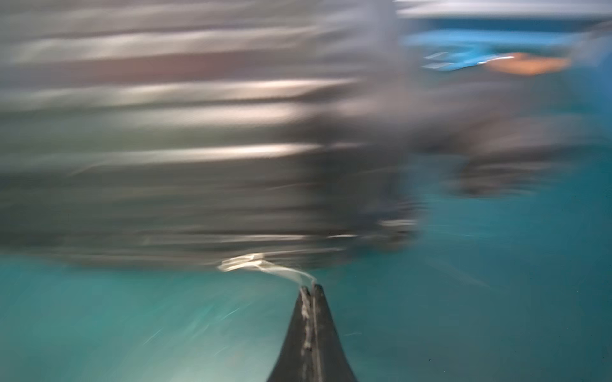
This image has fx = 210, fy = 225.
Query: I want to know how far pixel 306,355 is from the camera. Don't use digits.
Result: seventy-one millimetres
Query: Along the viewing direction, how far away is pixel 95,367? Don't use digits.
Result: two hundred ten millimetres
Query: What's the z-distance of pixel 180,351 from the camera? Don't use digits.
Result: two hundred thirteen millimetres
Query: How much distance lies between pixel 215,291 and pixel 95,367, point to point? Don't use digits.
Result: one hundred twenty-three millimetres
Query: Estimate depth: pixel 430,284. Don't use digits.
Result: two hundred twenty-nine millimetres
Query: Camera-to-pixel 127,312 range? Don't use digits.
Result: two hundred thirty-four millimetres
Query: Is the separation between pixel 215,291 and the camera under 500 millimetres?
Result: yes
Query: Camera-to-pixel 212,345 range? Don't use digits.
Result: two hundred fourteen millimetres
